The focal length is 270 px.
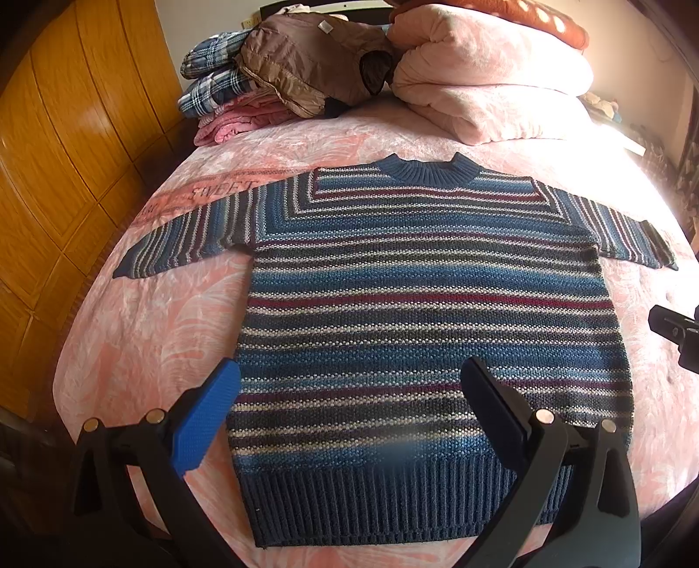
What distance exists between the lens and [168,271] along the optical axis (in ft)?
1.256

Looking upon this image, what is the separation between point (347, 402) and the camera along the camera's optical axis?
24.0cm

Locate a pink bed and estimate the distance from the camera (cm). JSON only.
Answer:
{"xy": [144, 332], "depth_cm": 31.6}

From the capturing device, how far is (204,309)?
330mm

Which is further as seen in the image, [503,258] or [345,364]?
[503,258]

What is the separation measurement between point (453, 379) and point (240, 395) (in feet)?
0.718

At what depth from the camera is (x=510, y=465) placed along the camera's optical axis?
0.197 ft

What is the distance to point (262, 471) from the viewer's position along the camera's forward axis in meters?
0.205

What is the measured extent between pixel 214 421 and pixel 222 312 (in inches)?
10.71

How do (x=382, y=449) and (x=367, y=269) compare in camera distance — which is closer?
(x=382, y=449)

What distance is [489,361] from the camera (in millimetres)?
245

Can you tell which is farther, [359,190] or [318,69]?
[318,69]

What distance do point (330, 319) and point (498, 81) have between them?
0.643 meters

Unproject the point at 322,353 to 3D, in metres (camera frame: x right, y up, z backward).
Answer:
(-0.031, -0.069, -0.272)

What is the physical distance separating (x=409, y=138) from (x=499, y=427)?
612 mm

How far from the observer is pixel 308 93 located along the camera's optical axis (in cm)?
58.2

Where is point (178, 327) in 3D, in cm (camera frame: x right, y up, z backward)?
(-24.4, -5.7, -31.6)

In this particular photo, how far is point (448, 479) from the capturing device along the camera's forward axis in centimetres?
18.6
